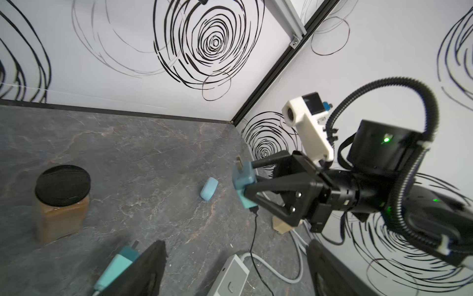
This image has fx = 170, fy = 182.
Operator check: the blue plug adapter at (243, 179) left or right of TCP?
Hmm, right.
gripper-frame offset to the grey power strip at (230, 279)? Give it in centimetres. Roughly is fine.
In the end effector's frame, the offset from the fingertips to the grey power strip at (230, 279) is 1 cm left, 25 cm down and 11 cm forward.
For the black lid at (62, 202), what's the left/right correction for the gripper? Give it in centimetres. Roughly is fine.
18 cm left, roughly.
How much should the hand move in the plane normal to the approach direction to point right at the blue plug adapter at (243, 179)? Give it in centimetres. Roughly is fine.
To line the gripper up with the blue plug adapter at (243, 179) in its own frame, it should move 1 cm right and 4 cm down.
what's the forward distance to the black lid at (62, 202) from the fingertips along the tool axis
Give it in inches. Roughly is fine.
3 in from the fingertips.
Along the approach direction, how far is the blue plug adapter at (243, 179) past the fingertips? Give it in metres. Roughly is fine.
The blue plug adapter at (243, 179) is 0.11 m ahead.
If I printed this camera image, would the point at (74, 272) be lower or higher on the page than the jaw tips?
The point at (74, 272) is lower in the camera image.
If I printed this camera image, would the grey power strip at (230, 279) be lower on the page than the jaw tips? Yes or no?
Yes.
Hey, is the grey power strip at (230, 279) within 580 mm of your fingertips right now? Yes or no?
yes
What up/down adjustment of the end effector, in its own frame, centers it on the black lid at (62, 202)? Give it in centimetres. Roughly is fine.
The up/down move of the end effector in its own frame that lines it up with the black lid at (62, 202) is 4 cm down.
